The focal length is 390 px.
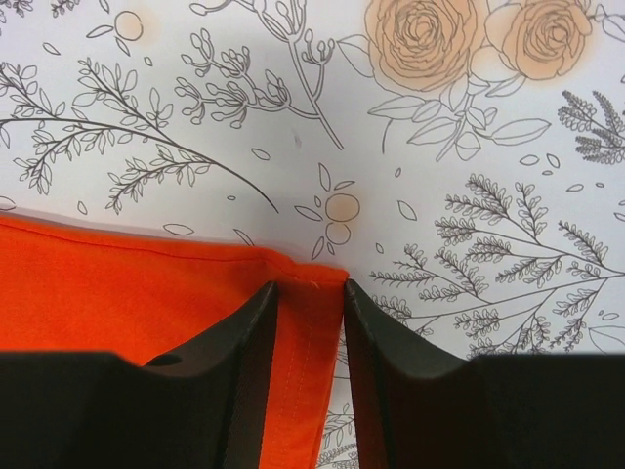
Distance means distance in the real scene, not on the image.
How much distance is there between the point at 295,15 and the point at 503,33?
0.069m

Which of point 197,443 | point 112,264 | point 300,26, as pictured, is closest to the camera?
point 197,443

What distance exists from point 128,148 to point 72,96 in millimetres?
24

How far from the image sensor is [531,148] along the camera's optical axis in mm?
136

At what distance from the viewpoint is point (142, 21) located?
0.124 meters

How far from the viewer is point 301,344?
15.8 centimetres

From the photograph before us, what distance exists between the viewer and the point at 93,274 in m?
0.148

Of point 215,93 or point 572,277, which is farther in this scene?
point 572,277

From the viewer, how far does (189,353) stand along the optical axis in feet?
0.257

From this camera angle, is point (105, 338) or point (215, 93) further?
point (105, 338)

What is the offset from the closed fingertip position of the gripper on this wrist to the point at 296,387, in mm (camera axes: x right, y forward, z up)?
(-6, 15, -45)

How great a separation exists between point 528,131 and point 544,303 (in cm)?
7.0

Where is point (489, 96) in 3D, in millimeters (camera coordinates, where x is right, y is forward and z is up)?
(61, 131, 49)

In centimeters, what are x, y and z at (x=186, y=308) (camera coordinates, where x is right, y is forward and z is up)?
(-5.0, 15.2, -2.8)

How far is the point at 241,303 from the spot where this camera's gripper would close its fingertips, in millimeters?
28

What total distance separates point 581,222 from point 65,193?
7.65 inches

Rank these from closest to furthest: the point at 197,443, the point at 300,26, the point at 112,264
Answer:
the point at 197,443, the point at 300,26, the point at 112,264

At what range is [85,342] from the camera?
157 mm

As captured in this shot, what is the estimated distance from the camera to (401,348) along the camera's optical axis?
3.22 inches

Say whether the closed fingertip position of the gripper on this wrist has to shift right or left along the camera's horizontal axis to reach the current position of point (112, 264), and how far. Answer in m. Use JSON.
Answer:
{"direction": "left", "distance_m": 0.076}

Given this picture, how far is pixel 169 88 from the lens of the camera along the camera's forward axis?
0.130 m

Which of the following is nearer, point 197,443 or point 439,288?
point 197,443

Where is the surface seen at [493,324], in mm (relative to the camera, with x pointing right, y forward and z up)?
(75, 158, -36)

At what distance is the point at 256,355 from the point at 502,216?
10.8 cm

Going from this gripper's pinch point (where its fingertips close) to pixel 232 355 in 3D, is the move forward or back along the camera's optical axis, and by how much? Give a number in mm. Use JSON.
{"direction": "back", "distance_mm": 72}

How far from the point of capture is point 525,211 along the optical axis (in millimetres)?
143

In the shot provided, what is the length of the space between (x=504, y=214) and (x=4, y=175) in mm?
186
